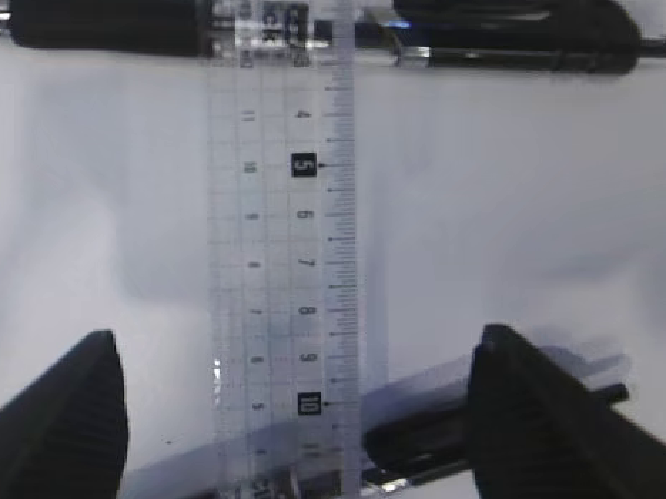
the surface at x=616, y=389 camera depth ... 0.160 meters
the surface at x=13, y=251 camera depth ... 0.147 meters
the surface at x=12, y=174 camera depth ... 0.144 meters
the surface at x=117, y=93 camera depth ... 0.143 meters
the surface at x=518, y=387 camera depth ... 0.100 meters
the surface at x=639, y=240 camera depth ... 0.160 meters
